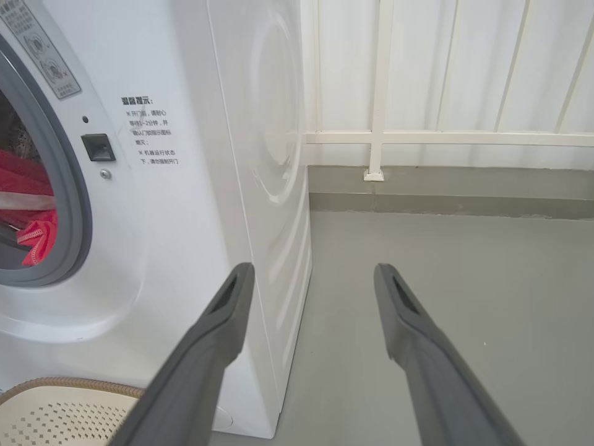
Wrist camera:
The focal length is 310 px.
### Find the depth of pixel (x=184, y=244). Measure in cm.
26.8

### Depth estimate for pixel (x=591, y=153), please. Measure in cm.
114.8

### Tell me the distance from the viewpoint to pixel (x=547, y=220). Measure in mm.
996

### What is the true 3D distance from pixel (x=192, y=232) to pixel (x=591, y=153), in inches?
61.2

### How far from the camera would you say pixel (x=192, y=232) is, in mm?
260

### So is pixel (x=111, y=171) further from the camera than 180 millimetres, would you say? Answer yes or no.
Yes

